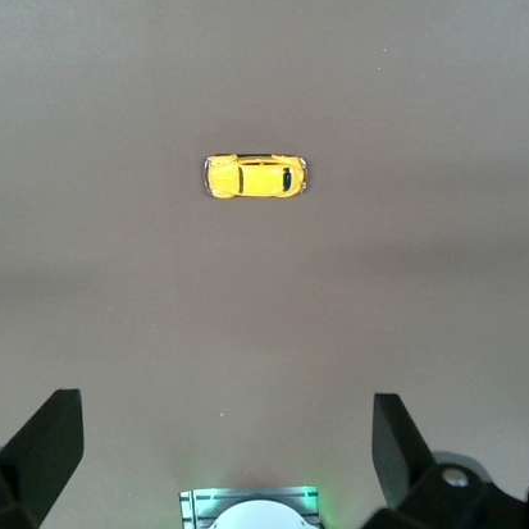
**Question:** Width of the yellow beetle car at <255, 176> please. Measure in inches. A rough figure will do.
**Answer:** approximately 2 in

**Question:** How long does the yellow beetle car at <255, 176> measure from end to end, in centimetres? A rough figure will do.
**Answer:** approximately 11 cm

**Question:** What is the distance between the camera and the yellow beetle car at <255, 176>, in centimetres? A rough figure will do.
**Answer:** approximately 53 cm

